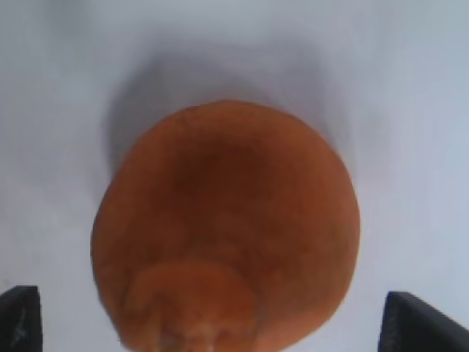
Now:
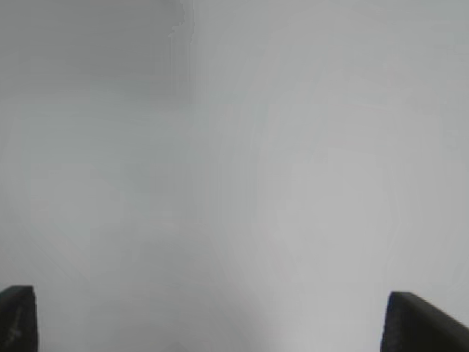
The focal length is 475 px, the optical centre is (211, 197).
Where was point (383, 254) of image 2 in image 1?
out of view
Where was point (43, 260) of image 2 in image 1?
out of view
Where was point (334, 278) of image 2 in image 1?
out of view
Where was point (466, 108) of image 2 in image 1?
out of view
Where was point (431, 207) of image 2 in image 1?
out of view
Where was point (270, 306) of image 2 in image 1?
out of view
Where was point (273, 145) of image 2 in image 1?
out of view
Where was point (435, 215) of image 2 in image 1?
out of view
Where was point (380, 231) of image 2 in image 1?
out of view
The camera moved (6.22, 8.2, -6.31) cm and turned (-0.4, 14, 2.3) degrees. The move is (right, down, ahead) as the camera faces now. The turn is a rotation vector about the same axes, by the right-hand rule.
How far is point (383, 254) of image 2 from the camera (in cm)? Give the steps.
In image 1: out of view, so can't triangulate
Depth by eye ≈ 29.3 cm
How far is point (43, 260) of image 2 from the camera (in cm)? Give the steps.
In image 1: out of view, so can't triangulate
Depth by eye ≈ 28.2 cm
